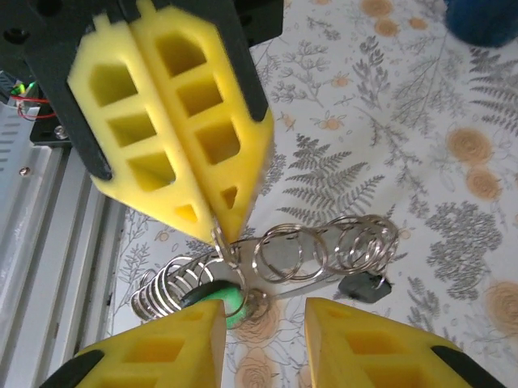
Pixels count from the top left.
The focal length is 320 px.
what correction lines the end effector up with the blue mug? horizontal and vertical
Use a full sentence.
To center the blue mug on the tool axis, the gripper moves 9.4 in right and 3.7 in up.

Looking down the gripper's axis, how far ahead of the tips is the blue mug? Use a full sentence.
The gripper's remaining advance to be level with the blue mug is 11.9 in.

